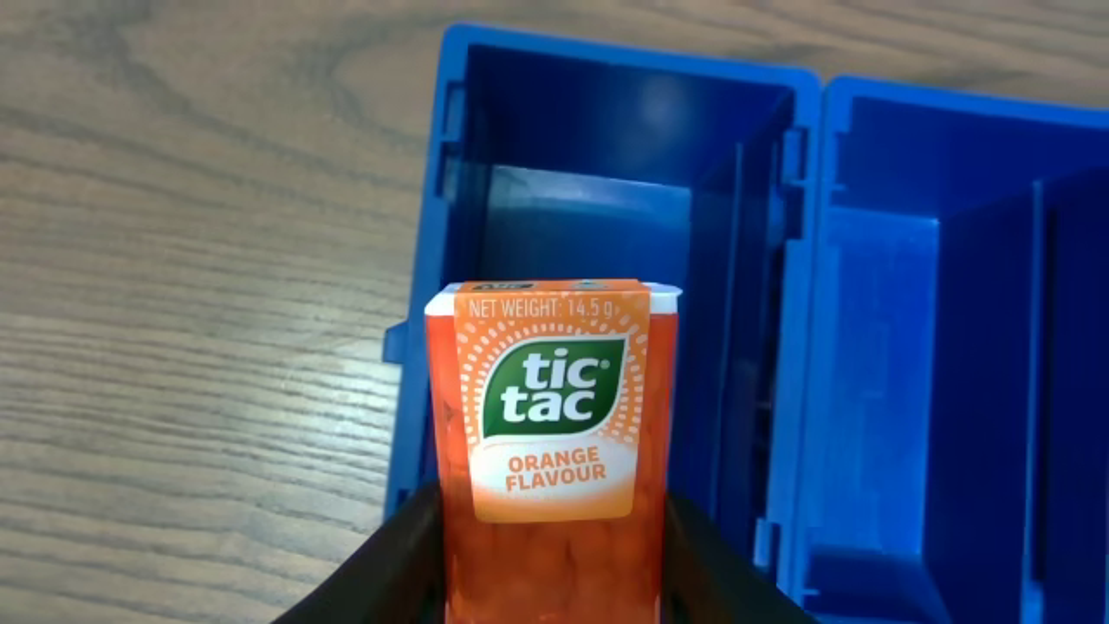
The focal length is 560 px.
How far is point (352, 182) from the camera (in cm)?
21.8
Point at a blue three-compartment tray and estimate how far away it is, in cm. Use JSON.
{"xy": [869, 215], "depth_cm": 21.9}
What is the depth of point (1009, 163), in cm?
16.7
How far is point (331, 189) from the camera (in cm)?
21.7
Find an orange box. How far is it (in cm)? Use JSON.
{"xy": [551, 349], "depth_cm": 7.8}
